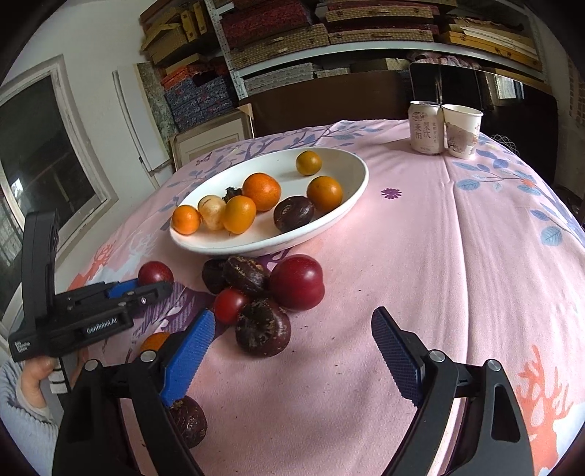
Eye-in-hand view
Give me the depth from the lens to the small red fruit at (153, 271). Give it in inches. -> 7.6 inches.
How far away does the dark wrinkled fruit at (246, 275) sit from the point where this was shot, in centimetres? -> 15.6 centimetres.
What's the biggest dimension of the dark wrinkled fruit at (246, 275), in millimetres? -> 37 millimetres.
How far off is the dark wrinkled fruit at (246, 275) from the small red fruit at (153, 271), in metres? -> 0.114 metres.
